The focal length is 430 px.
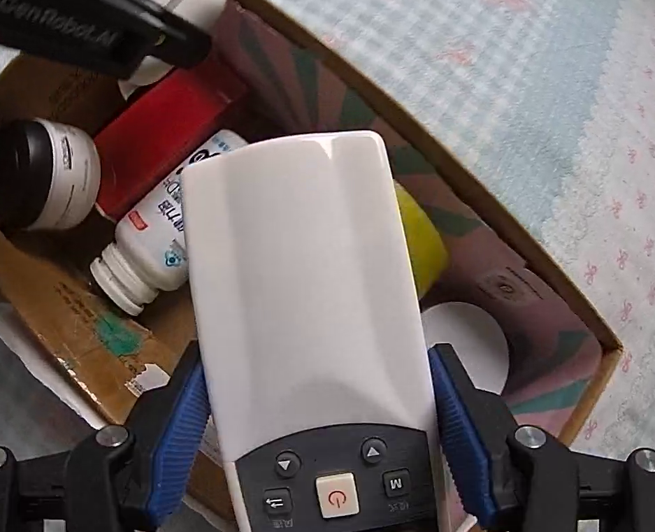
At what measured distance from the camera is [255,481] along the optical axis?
0.092m

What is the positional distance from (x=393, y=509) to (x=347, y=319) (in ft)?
0.159

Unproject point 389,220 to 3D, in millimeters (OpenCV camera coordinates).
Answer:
(15, -11, 105)

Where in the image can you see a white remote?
(310, 296)

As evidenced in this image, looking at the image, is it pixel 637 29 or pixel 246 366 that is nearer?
pixel 246 366

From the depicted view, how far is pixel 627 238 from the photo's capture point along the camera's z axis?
0.218 metres

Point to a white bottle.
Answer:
(150, 247)

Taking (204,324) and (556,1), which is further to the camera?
(556,1)

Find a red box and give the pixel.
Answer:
(168, 129)

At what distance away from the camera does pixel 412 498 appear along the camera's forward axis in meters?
0.091

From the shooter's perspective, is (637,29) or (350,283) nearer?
(350,283)

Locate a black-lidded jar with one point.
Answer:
(45, 175)

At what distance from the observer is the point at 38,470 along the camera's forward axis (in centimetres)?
6.5

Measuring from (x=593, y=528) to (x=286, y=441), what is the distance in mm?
256

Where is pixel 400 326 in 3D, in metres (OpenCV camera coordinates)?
(0.017, 0.014, 0.101)

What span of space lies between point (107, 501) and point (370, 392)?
61 millimetres

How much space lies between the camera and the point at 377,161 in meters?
0.107

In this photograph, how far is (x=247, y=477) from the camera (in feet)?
0.302

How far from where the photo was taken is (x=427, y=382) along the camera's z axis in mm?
98

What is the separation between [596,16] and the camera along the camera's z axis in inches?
9.88

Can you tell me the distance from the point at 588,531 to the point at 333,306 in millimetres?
264
